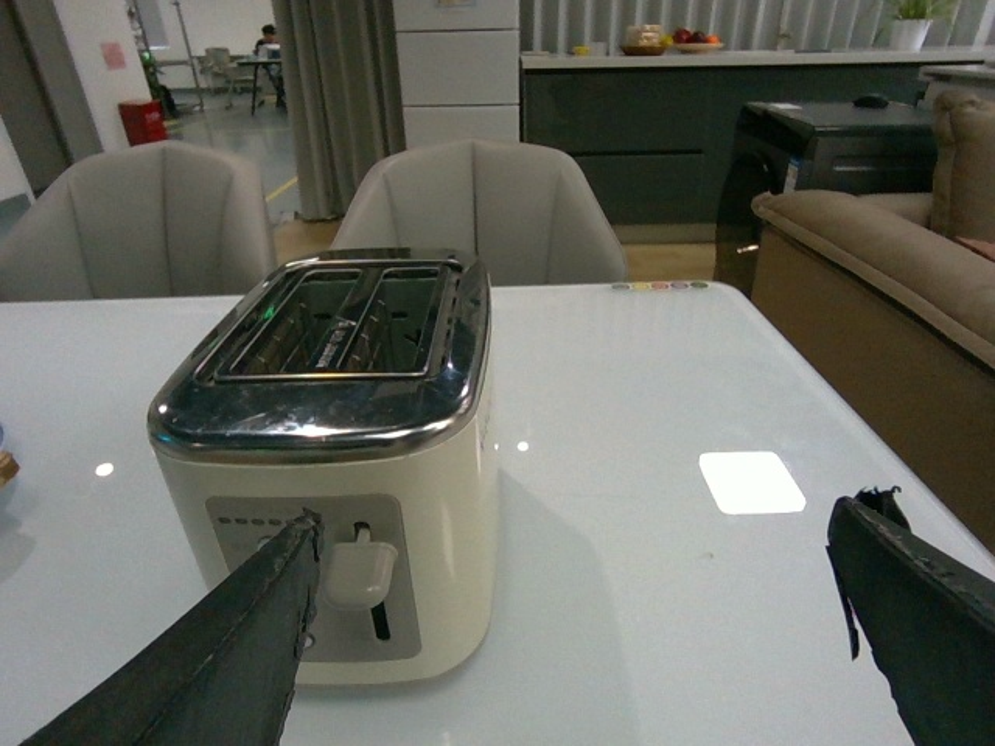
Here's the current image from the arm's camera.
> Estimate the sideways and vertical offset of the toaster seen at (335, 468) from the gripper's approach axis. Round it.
8 centimetres to the left, 9 centimetres down
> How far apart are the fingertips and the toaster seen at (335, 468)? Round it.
Roughly 17 centimetres
